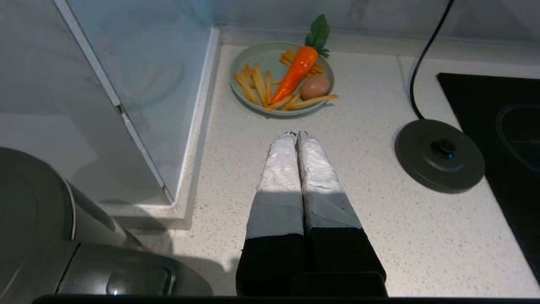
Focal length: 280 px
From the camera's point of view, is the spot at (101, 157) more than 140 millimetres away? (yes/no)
yes

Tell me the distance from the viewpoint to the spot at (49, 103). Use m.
0.192

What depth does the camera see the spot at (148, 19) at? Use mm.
239

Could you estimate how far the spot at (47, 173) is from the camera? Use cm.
15.7

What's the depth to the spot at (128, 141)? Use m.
0.231

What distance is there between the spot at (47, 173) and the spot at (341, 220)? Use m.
0.167

